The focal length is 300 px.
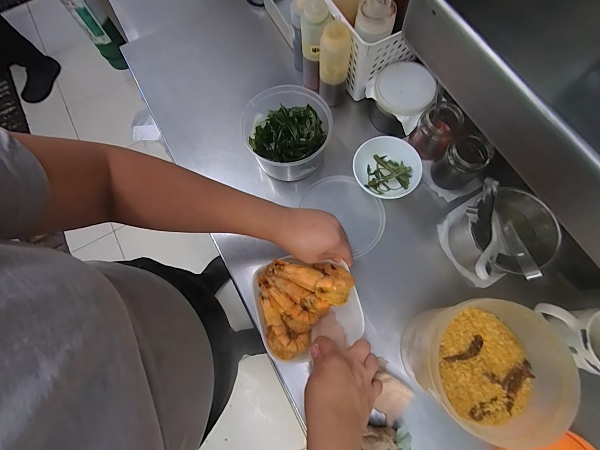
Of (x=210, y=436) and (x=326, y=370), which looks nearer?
(x=326, y=370)

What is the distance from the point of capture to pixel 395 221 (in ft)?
1.848

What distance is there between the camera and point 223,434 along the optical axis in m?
1.184

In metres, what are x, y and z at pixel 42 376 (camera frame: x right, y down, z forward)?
(-0.134, 0.079, 0.155)

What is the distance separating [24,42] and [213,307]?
5.335 ft

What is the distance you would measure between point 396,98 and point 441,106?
73 millimetres

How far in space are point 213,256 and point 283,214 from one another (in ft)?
3.463

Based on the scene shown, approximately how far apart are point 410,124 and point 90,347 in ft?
1.654

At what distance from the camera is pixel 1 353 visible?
0.147 metres

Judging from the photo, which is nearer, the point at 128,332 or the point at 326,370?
the point at 128,332

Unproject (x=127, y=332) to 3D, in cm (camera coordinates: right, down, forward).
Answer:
(-12.3, 7.7, 21.2)

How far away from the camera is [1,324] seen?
150 mm

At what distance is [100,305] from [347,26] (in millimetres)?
471

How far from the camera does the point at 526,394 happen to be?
345 mm

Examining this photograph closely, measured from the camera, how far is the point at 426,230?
22.09 inches

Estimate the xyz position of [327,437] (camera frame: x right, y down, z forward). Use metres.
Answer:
(0.027, 0.206, 0.289)

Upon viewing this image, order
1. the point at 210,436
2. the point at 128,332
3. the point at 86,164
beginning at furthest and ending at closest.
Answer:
the point at 210,436, the point at 86,164, the point at 128,332

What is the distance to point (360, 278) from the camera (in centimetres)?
58.7

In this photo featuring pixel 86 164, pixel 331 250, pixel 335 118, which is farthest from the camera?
pixel 335 118

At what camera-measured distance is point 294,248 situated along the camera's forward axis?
39.2 centimetres

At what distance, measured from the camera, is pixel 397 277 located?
22.94 inches

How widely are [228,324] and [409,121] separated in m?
1.118

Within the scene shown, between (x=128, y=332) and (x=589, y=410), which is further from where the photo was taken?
(x=589, y=410)
